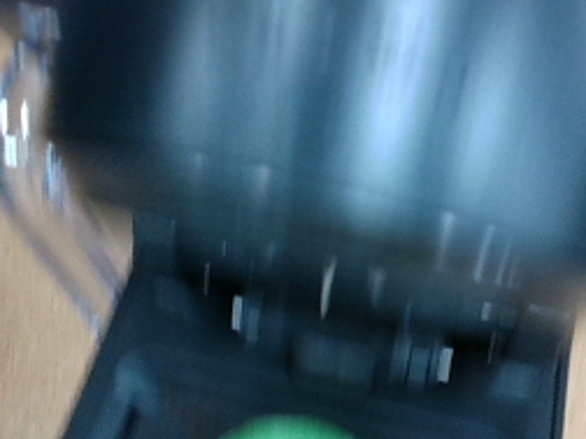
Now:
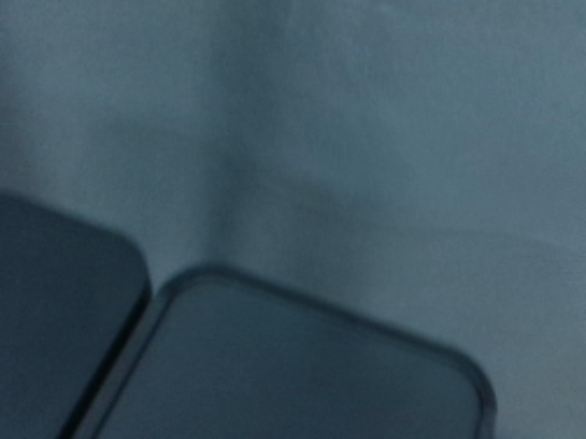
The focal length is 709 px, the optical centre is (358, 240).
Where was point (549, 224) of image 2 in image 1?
out of view
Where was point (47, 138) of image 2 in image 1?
out of view
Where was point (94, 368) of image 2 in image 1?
out of view
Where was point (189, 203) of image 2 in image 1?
out of view
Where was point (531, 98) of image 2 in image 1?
out of view
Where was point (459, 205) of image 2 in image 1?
out of view
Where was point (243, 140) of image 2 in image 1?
out of view
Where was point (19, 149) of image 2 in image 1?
out of view
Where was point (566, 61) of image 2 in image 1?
out of view
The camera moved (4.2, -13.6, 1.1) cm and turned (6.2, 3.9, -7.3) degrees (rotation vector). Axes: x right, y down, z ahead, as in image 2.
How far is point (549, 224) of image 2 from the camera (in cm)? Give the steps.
In image 1: out of view, so can't triangulate
Depth by eye: about 40.8 cm
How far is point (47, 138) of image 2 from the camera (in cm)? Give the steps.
In image 1: out of view, so can't triangulate
Depth by eye: about 43.5 cm
